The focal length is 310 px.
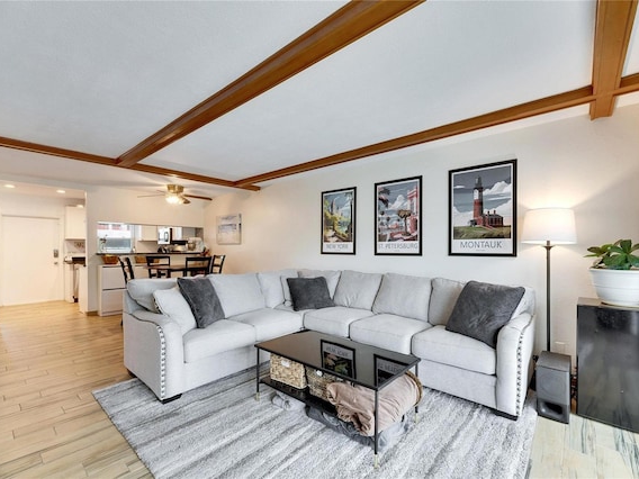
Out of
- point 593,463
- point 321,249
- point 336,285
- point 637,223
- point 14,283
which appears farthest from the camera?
point 14,283

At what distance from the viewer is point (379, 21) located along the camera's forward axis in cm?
149

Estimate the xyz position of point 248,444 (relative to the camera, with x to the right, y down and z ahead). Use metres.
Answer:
(-0.44, 1.29, 1.97)

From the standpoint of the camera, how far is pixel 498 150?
307 cm

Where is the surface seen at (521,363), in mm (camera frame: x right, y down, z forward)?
(1437, 882, 2113)

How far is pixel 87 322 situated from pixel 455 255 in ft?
18.9

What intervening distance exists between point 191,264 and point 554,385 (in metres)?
5.09

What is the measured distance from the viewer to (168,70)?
2.07 m

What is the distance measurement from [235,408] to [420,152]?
3.28 metres

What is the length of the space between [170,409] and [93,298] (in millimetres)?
4502

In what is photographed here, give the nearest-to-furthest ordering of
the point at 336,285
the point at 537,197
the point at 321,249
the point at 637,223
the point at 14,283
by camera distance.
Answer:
the point at 637,223 < the point at 537,197 < the point at 336,285 < the point at 321,249 < the point at 14,283

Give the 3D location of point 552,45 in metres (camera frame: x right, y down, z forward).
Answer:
(1.34, -1.11, 1.70)

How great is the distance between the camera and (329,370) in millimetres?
1997

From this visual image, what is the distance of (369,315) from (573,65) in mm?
2658

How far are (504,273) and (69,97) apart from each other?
4100 millimetres

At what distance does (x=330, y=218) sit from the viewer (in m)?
4.71

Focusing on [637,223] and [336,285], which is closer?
[637,223]

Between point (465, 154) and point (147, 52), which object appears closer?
point (147, 52)

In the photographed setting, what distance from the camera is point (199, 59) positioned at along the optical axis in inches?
76.2

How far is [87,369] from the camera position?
3.23 meters

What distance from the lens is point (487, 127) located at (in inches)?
113

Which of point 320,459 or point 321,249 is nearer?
point 320,459

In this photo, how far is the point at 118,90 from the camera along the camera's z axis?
2.37 m
